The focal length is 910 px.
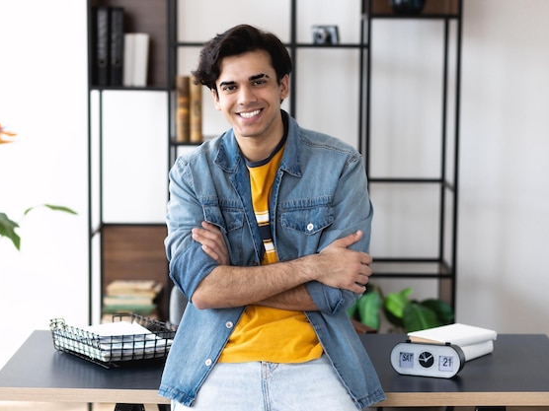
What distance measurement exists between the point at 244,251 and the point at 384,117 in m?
2.31

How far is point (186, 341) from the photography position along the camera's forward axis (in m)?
2.32

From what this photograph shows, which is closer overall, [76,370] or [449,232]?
[76,370]

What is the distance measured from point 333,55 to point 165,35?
33.2 inches

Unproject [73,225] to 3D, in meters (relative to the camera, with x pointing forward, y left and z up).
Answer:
(4.76, 1.06, -0.10)

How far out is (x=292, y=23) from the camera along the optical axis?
14.1ft

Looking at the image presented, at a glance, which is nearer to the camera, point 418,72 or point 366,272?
point 366,272

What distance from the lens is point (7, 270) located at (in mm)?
4820

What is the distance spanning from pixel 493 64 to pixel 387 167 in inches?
28.7

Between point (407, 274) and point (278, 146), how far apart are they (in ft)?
7.03

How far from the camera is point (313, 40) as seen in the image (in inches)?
171

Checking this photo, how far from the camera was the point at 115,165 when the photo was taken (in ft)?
15.2

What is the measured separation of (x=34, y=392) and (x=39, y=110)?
271 cm

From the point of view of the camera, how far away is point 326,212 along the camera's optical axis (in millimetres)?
2387

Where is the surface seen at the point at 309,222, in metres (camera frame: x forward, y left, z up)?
(2.39, -0.09, -0.04)

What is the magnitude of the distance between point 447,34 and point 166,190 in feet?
5.28

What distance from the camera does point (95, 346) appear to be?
2344mm

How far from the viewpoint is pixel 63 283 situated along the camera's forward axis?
4.80 meters

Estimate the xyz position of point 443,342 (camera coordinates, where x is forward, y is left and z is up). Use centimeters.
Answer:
(237, -44, -36)

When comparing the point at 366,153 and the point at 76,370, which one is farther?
the point at 366,153

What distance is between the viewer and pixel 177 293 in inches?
116
